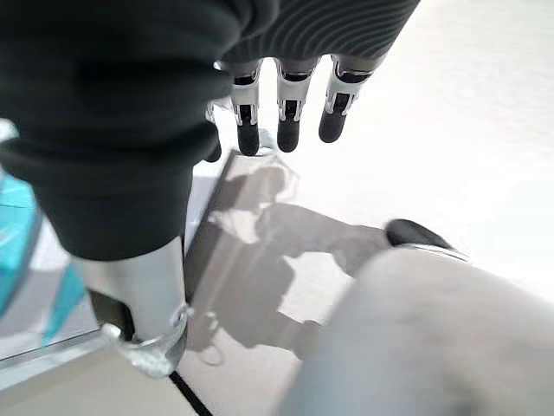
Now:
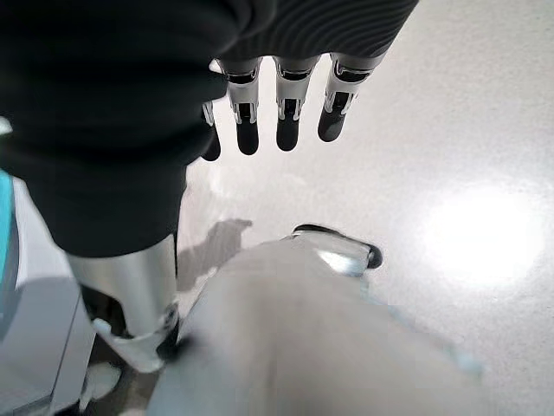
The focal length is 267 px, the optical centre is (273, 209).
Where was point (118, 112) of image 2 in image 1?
on the gripper
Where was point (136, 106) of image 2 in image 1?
on the gripper
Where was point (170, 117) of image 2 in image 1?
on the gripper
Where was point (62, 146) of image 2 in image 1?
on the gripper
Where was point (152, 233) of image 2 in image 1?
on the gripper
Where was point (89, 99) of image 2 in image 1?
on the gripper
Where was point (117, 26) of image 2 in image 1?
on the gripper
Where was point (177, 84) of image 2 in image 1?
on the gripper
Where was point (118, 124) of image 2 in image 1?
on the gripper
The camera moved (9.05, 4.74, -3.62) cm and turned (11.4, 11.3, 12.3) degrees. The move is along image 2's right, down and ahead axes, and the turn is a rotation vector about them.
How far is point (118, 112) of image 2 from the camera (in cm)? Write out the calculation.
Match in image 1: it moves with the camera, so can't triangulate
Estimated depth ≈ 4.8 cm
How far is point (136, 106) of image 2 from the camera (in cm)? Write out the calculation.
Match in image 1: it moves with the camera, so can't triangulate
Estimated depth ≈ 4.9 cm
